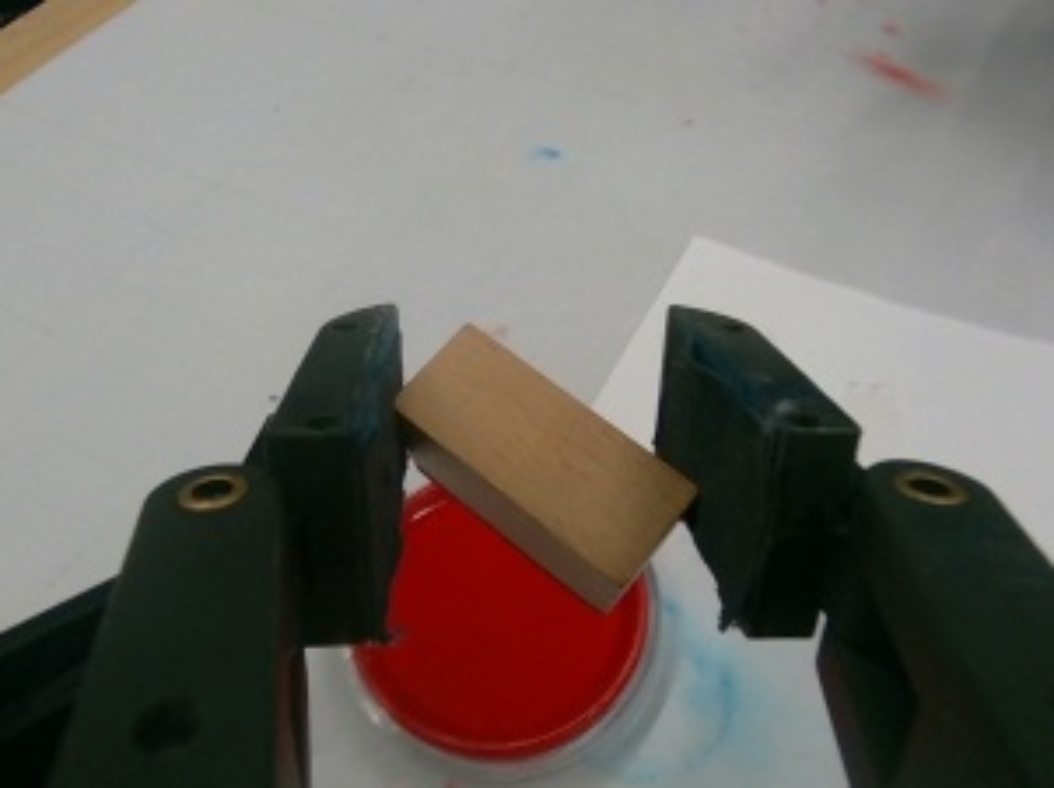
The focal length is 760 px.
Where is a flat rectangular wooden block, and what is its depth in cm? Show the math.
Pixel: (544, 460)
Edges: (417, 375), (652, 551)
Size in the image = sqrt((652 - 417)**2 + (551 - 375)**2) = 294 px
True size ~ 3.4 cm
Depth = focal length * true size / size in the image = 760 * 3.4 / 294 = 8.8 cm
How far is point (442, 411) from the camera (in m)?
0.088
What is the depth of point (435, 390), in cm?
8.9
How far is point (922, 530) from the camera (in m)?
0.065
